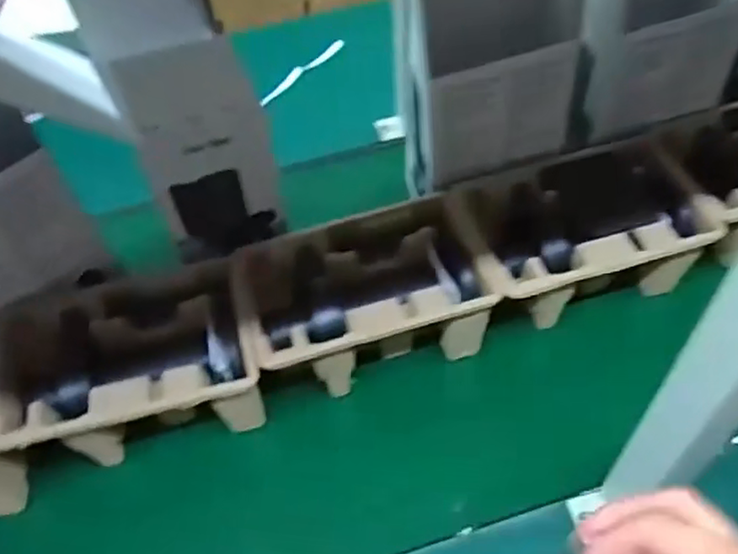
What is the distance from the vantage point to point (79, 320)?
0.630 m

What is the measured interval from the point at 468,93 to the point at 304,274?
0.233m

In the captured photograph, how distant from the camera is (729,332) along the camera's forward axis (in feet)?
1.170

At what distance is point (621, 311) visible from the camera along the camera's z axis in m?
0.731

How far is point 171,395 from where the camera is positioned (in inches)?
22.15

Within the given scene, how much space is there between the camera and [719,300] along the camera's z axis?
35.9 centimetres

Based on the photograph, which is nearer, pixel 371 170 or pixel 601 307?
pixel 601 307

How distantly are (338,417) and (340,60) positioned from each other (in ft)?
1.867

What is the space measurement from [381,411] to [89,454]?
30.6 centimetres

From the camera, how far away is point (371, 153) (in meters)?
0.928

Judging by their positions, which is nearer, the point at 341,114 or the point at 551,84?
the point at 551,84

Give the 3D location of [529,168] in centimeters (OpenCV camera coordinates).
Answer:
(16.3, -10.9, 67.9)

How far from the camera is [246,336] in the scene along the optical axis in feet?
1.914

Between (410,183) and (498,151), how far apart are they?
0.157 meters

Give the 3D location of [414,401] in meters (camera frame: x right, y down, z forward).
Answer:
(0.051, 0.141, 0.753)

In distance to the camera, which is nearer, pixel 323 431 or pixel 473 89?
pixel 473 89

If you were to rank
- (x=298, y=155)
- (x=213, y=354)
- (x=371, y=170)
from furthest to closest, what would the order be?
(x=298, y=155) → (x=371, y=170) → (x=213, y=354)

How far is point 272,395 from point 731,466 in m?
0.449

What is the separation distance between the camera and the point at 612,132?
72.6 centimetres

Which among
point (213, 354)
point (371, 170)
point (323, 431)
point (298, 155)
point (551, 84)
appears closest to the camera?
point (213, 354)

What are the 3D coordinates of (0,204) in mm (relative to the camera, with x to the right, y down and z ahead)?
(-315, -62, 573)

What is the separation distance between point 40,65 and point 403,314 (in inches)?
14.70

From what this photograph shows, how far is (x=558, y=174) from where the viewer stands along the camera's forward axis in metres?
0.674
